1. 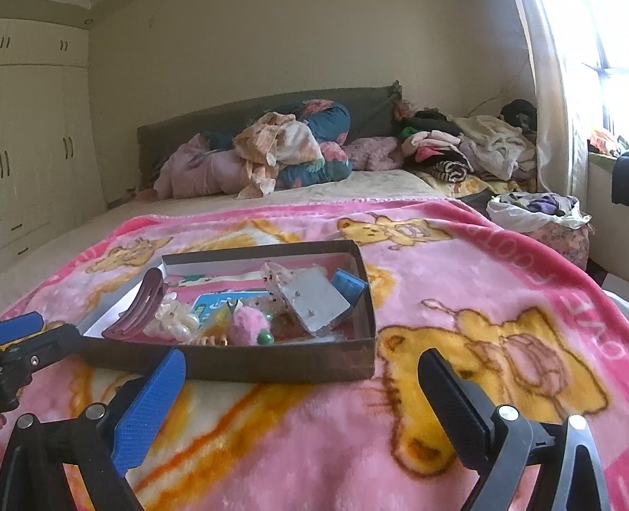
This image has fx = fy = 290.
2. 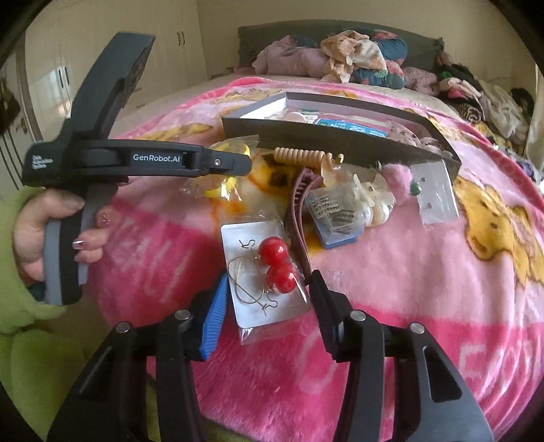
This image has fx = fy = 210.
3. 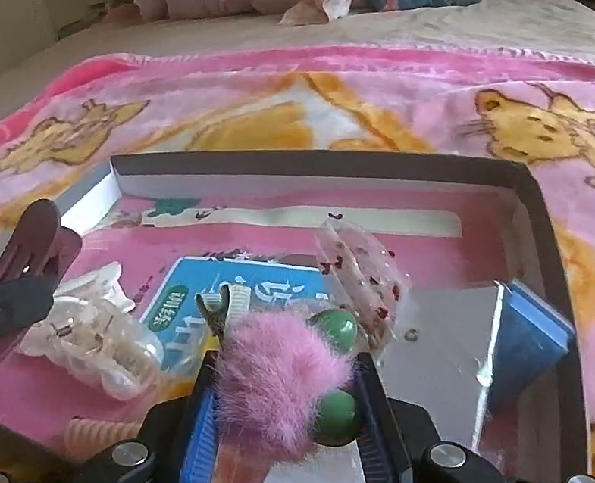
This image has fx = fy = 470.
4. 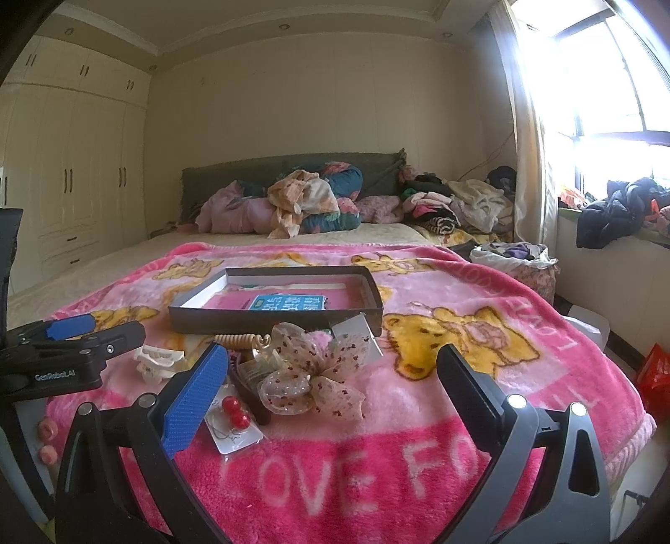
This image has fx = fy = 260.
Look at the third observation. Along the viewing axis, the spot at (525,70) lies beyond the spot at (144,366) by 34 centimetres.
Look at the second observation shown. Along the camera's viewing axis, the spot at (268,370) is 10 centimetres out.
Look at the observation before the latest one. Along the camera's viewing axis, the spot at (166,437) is 8 centimetres out.
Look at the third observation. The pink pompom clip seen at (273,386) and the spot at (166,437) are 3 centimetres apart.
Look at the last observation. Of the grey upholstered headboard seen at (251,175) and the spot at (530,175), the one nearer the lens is the spot at (530,175).
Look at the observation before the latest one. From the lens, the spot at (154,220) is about 33 centimetres away.
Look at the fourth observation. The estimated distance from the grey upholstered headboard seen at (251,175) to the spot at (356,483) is 238 centimetres.
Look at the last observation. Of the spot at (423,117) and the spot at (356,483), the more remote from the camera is the spot at (423,117).
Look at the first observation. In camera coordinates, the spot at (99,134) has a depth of 215 centimetres.
